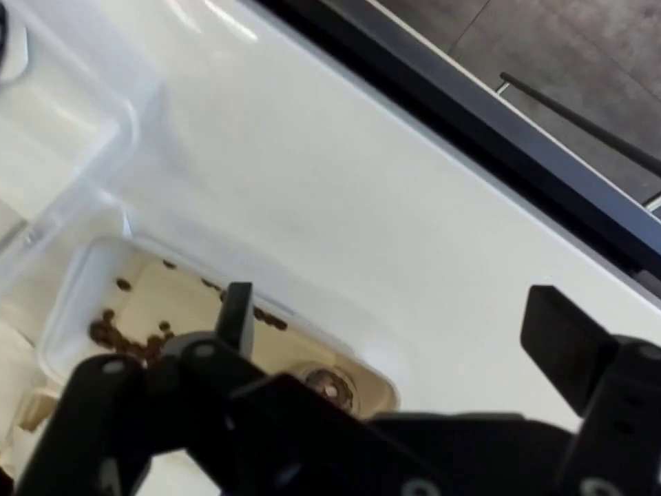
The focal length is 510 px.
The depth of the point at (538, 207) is 37 cm.
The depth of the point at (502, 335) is 37 cm.
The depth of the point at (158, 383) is 11 cm.
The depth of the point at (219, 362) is 11 cm.
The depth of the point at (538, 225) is 33 cm.
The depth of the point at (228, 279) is 37 cm.
